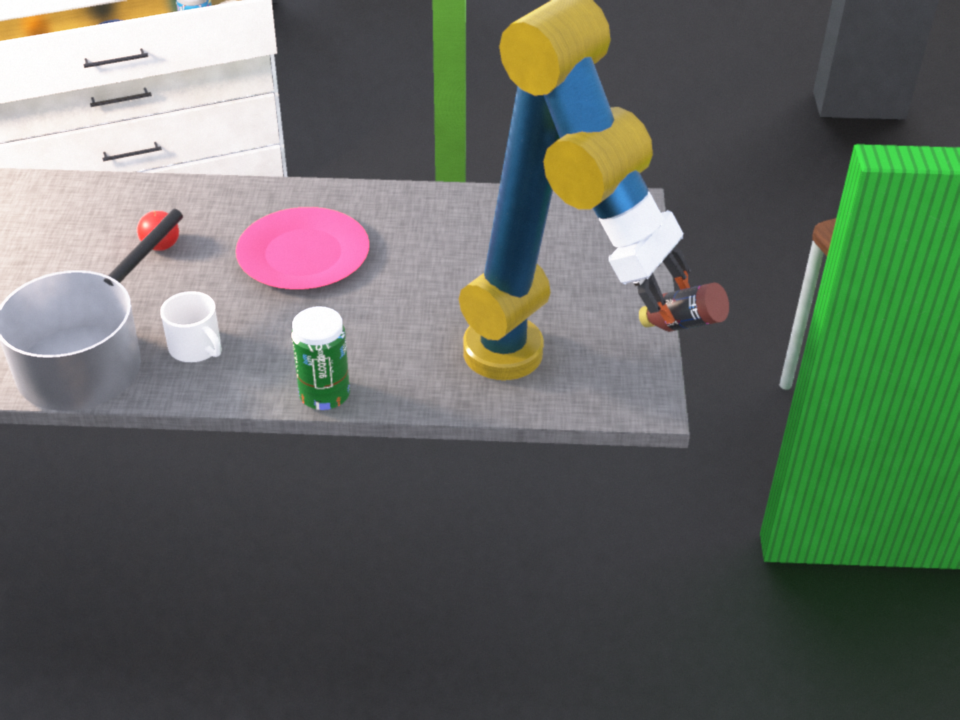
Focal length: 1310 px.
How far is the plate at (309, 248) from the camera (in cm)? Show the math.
Real span ≈ 22.9 cm
Endpoints: (236, 248), (368, 248)
Span in pixels = 368 - 236 = 132 px
Distance = focal length × real span / span in pixels = 1310 × 22.9 / 132 = 227.3 cm
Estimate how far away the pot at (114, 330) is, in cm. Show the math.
Real span ≈ 18.9 cm
Endpoints: (84, 271), (136, 374)
Span in pixels = √((136 - 84)² + (374 - 271)²) = 115 px
Distance = focal length × real span / span in pixels = 1310 × 18.9 / 115 = 215.3 cm
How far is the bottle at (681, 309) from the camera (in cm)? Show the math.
Real span ≈ 12.8 cm
Endpoints: (639, 318), (728, 300)
Span in pixels = √((728 - 639)² + (318 - 300)²) = 91 px
Distance = focal length × real span / span in pixels = 1310 × 12.8 / 91 = 184.3 cm
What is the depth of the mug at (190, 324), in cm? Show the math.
Real span ≈ 11.4 cm
Endpoints: (185, 293), (196, 361)
Span in pixels = √((196 - 185)² + (361 - 293)²) = 69 px
Distance = focal length × real span / span in pixels = 1310 × 11.4 / 69 = 216.4 cm
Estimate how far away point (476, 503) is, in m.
2.809
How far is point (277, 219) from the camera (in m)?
2.334
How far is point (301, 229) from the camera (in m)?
2.328
